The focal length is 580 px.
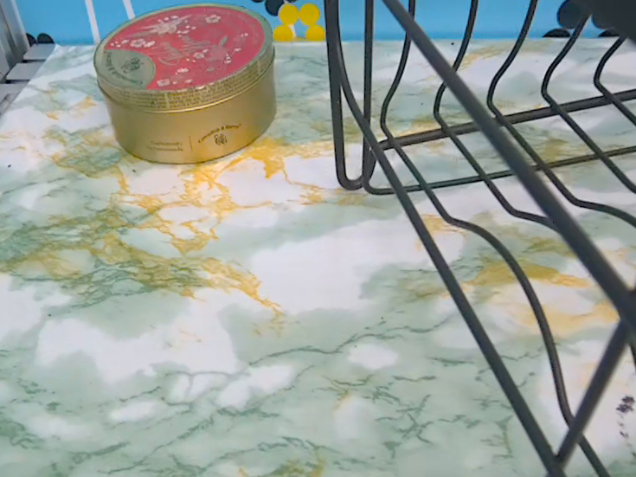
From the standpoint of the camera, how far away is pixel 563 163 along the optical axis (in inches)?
11.91

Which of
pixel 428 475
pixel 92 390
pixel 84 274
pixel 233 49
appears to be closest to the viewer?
pixel 428 475

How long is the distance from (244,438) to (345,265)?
0.089m

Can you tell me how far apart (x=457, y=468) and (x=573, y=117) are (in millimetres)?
205

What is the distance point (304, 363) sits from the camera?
220 mm

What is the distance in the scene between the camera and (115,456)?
0.624 ft

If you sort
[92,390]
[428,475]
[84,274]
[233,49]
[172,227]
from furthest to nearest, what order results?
[233,49] > [172,227] > [84,274] > [92,390] > [428,475]

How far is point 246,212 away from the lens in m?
0.283

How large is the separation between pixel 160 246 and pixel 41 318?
0.203 ft

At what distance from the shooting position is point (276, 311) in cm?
23.8

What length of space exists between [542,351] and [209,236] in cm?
14.6

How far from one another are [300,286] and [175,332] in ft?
0.184

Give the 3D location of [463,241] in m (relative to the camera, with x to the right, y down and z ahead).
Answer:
(0.062, 0.003, 0.266)

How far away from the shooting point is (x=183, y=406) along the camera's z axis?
0.673ft

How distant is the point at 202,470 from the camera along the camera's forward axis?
0.188 metres

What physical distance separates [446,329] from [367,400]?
0.044 m

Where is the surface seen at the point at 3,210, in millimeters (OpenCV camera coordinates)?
(-165, -14, 288)

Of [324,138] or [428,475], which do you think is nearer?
[428,475]

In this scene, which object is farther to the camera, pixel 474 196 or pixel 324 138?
pixel 324 138

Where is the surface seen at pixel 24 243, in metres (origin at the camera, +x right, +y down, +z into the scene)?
(-0.144, 0.002, 0.269)

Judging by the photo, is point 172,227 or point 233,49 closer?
point 172,227

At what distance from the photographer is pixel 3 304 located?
24.1cm

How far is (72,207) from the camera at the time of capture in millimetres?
288
